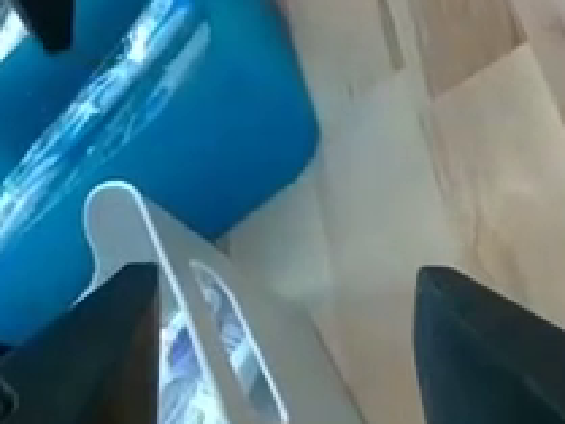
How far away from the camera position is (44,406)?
0.070m

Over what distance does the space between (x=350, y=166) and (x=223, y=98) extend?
54 mm

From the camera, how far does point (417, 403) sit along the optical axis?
0.263 meters

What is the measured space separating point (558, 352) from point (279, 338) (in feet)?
0.620

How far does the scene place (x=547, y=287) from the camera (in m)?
0.250

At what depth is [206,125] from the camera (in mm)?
312

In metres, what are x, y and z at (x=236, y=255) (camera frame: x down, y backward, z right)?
(0.017, -0.348, -0.019)

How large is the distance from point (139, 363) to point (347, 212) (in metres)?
0.226

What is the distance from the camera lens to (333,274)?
1.010ft

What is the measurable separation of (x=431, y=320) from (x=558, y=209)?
17.2 centimetres

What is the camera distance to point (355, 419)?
27.1 cm

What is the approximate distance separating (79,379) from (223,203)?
0.267 metres

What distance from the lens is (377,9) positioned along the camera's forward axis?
35.2cm

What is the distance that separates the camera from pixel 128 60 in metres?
0.377

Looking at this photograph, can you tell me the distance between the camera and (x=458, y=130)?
0.297m

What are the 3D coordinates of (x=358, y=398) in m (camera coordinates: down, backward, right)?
(0.058, -0.279, 0.023)

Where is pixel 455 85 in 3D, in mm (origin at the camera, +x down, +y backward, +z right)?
(-44, -306, 59)
